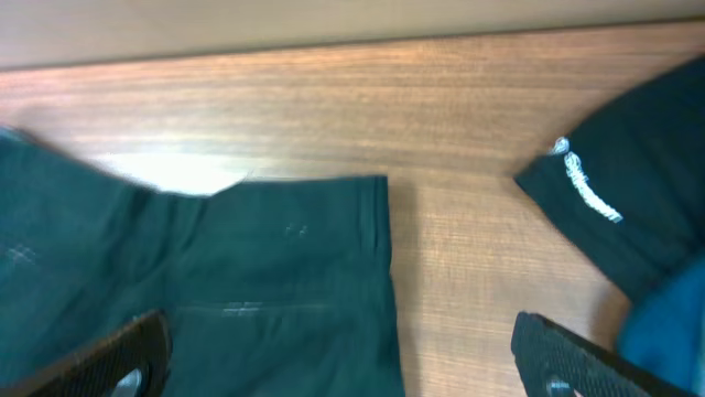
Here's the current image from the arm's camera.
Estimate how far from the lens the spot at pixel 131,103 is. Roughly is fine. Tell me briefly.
Its depth is about 13 in.
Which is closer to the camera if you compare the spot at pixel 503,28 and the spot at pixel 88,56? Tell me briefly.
The nearer one is the spot at pixel 503,28.
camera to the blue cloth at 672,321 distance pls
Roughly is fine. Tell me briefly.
That's 8 in.
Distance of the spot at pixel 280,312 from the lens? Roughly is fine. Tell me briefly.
11 in from the camera.
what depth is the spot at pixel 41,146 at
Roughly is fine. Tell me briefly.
That's 14 in.
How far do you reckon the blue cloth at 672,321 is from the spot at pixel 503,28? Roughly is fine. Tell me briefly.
Roughly 9 in.
